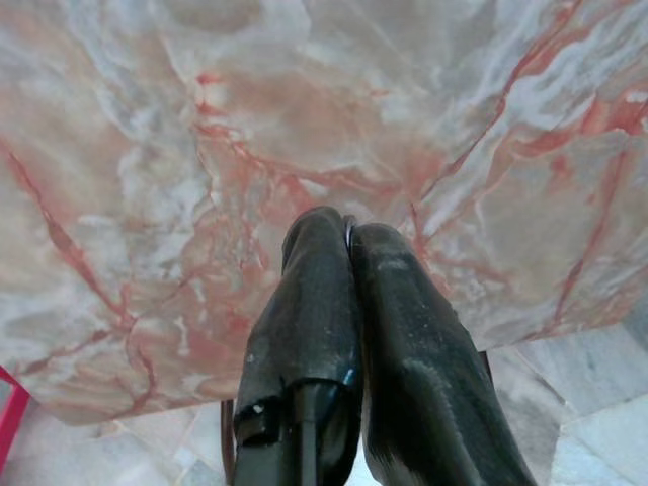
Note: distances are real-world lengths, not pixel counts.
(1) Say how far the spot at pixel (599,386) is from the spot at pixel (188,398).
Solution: 81.8 centimeters
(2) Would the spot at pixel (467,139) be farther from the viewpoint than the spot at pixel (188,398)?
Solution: no
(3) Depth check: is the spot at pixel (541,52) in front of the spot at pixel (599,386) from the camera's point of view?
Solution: yes
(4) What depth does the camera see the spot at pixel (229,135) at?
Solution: 32.7 centimeters
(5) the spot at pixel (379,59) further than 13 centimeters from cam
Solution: yes
